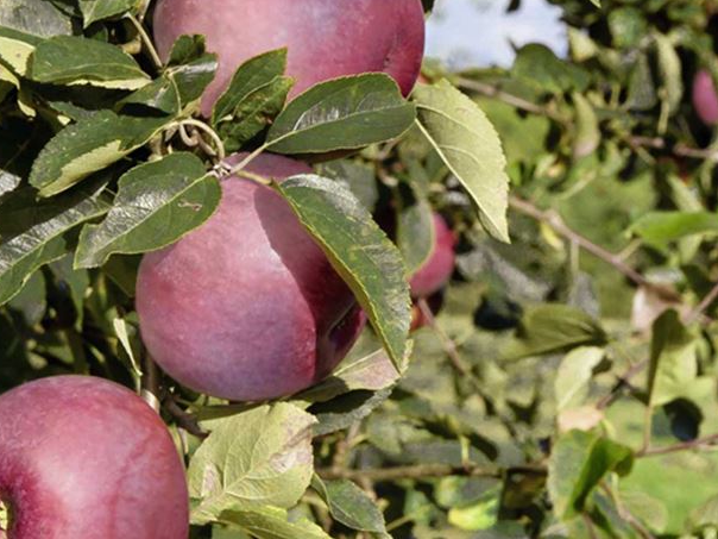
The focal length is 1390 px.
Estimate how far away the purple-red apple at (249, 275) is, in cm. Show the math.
Edge pixels: (179, 239), (317, 381)
Physical size ≈ 10.6 cm
Size in the image = √((317 - 179)² + (381 - 239)²) = 198 px
Distance = focal length · physical size / size in the image = 1390 · 10.6 / 198 = 74.4 cm
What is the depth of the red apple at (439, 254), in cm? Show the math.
Edge pixels: (444, 219), (416, 299)
Physical size ≈ 11.3 cm
Size in the image = √((444 - 416)² + (299 - 219)²) = 85 px
Distance = focal length · physical size / size in the image = 1390 · 11.3 / 85 = 184.8 cm
